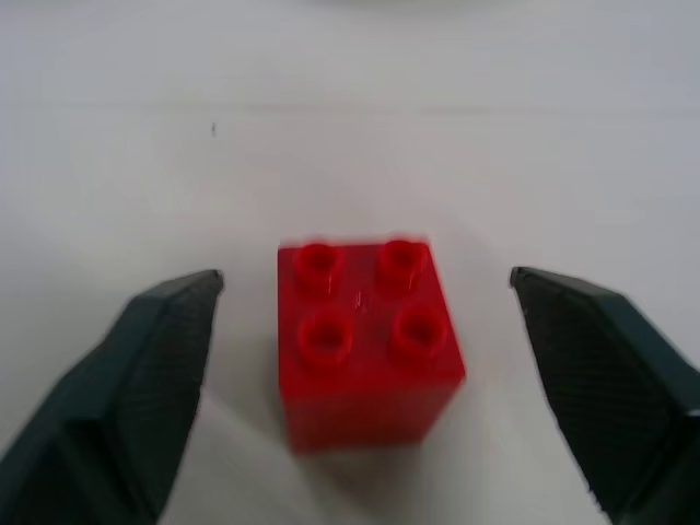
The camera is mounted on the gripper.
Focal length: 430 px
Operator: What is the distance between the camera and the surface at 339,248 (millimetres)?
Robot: 95 millimetres, roughly.
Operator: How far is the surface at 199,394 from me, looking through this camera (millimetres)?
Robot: Around 83 millimetres.
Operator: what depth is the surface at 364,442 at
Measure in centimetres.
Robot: Roughly 10.5 centimetres from the viewpoint.
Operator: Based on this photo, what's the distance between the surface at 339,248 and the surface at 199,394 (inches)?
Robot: That's roughly 1.6 inches.
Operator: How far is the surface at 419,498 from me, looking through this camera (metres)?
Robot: About 0.099 metres from the camera.
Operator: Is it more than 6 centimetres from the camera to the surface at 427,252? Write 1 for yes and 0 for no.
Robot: 1
